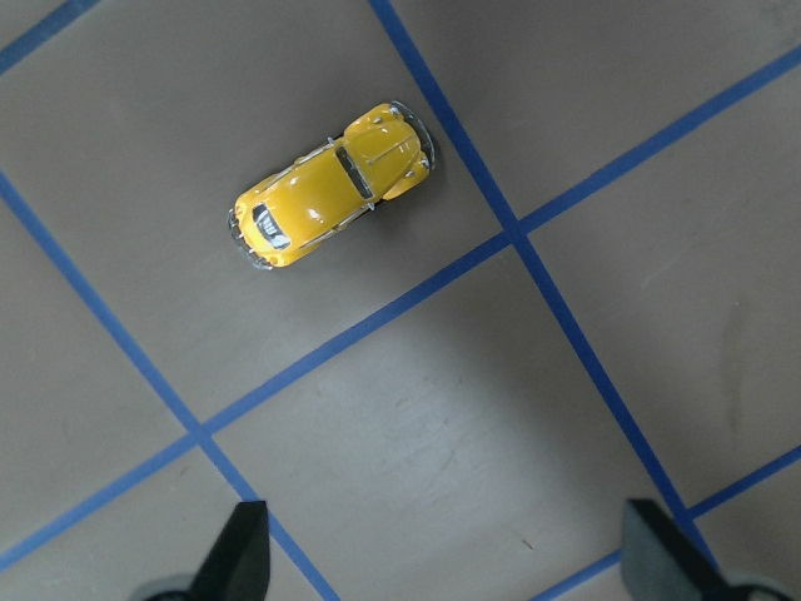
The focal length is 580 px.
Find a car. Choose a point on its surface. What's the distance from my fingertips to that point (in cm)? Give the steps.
Where the fingertips would meet: pixel (448, 510), depth ≈ 16.0 cm
Car: pixel (304, 203), depth ≈ 30.8 cm
Ahead = object depth − fingertip depth = 30.8 − 16.0 = 14.8 cm
Right of the fingertips ≈ -6.6 cm
Down from the fingertips ≈ -11.0 cm
Straight-line distance = √(ahead² + right² + down²) = √(14.8² + (-6.6)² + (-11.0)²) = 19.6 cm
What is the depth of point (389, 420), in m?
0.385
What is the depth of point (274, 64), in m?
0.331
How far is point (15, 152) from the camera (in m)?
0.336
